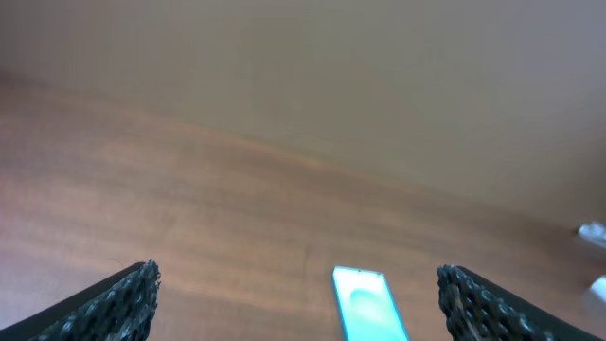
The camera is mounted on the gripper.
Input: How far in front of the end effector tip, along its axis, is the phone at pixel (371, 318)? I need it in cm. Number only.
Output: 14.8
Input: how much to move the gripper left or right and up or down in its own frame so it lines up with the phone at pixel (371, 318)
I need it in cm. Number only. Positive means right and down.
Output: [7.1, 20.6]
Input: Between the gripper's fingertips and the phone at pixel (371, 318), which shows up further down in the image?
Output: the phone at pixel (371, 318)
